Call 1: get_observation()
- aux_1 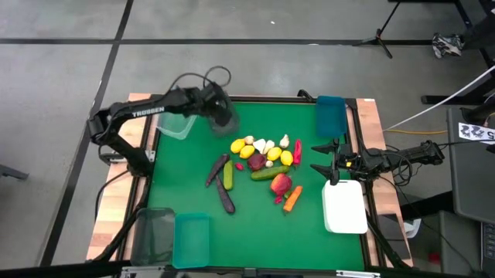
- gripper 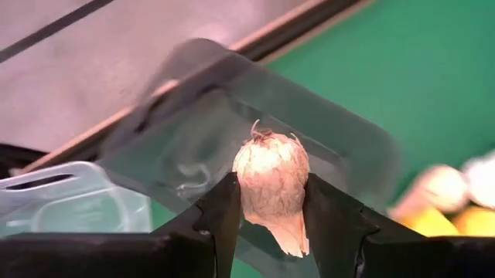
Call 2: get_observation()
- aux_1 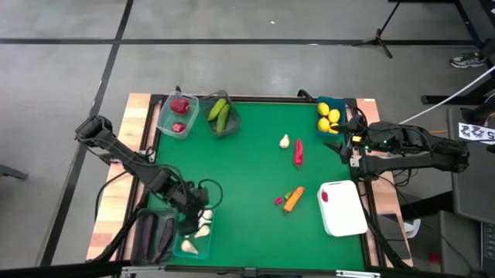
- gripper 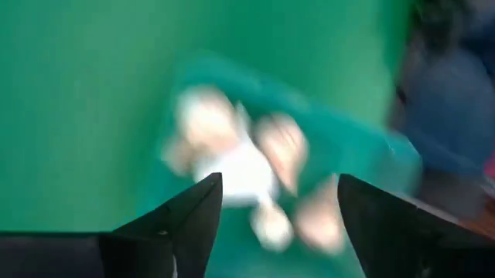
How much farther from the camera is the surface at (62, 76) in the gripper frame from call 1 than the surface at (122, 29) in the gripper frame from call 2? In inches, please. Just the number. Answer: 38.5
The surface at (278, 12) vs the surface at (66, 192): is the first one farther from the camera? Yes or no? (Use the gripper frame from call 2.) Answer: Yes
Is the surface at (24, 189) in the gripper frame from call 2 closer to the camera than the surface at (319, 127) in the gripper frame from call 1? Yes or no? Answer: Yes
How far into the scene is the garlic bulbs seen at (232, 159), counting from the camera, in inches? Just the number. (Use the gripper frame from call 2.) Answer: 7.1
